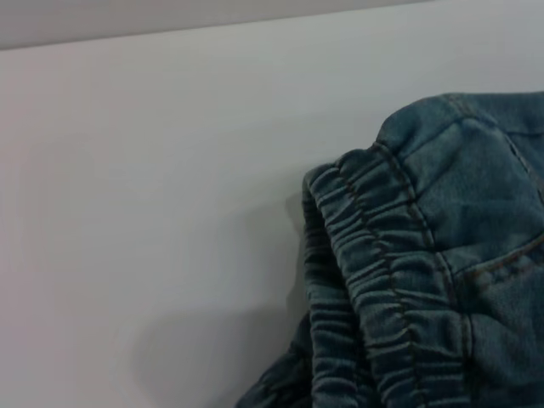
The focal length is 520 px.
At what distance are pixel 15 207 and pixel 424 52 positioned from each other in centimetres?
31.0

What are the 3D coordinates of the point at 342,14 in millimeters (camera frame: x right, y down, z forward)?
(64, -157, 426)

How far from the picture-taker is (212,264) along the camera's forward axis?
0.914 feet

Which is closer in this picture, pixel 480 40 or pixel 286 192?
pixel 286 192

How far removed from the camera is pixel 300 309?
0.266m

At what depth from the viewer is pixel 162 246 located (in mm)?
283

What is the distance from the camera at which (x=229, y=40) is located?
0.395 metres

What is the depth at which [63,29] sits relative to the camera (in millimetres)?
367

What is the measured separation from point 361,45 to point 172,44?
14.4 centimetres

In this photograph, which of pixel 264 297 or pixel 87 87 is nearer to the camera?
pixel 264 297

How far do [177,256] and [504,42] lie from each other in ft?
1.037

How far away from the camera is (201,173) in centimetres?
31.6

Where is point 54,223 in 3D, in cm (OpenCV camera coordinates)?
(-11.6, 1.0, 28.8)

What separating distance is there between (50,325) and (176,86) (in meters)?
0.183

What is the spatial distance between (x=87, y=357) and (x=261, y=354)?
0.081 meters

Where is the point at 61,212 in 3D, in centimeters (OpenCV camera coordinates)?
(-11.4, 0.4, 29.2)

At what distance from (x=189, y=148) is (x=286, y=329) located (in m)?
0.133

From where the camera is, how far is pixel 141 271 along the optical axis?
0.896 ft

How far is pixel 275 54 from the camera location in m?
0.389

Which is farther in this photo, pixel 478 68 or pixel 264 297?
pixel 478 68

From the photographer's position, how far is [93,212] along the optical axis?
0.294 meters
